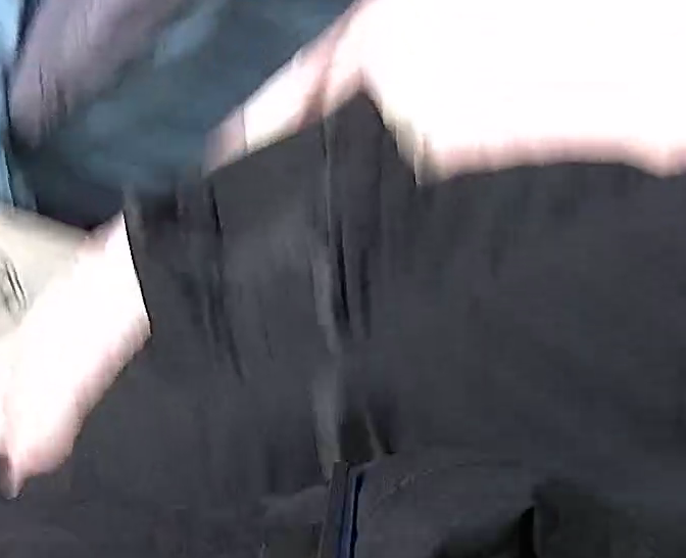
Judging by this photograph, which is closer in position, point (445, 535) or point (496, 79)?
point (445, 535)

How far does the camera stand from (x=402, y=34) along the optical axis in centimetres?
40.1

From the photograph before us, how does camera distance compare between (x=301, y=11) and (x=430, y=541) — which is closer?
(x=430, y=541)

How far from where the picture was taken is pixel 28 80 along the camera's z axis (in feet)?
4.12

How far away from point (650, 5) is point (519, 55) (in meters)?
0.08

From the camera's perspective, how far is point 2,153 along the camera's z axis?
1377 millimetres

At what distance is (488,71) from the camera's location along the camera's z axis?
33.9cm

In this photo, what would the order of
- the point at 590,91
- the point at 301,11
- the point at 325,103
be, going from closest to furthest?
the point at 590,91 < the point at 325,103 < the point at 301,11

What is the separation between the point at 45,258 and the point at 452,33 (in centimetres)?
130.2

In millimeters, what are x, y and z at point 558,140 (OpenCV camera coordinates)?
(106, -70, 294)

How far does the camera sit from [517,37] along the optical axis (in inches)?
13.01

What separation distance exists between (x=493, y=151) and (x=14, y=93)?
1379 millimetres

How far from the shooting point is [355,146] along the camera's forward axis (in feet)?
1.17

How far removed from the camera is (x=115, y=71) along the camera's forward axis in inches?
42.64

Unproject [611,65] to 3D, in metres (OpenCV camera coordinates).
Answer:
(0.132, -0.109, 0.282)

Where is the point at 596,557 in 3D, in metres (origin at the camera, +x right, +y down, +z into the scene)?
(0.038, 0.042, 0.083)

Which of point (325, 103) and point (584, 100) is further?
point (325, 103)

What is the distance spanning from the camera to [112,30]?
0.99m

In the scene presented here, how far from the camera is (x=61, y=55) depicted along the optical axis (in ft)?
3.70

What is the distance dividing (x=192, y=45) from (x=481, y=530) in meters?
1.05

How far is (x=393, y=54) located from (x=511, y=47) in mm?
95

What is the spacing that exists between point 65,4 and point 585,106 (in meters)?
1.21

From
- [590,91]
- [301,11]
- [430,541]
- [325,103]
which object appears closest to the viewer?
[430,541]
